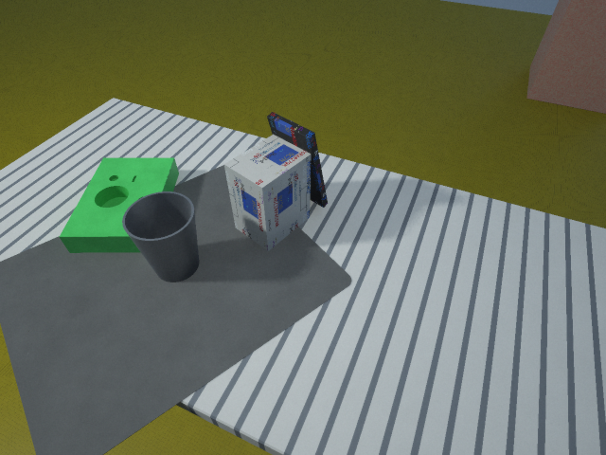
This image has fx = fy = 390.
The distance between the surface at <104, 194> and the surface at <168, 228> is 16.2 cm.
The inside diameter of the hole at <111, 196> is 5.2 cm.
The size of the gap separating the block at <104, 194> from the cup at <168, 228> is 1.3 cm.
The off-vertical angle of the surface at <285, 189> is 0°.
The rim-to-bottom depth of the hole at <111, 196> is 2.5 cm.
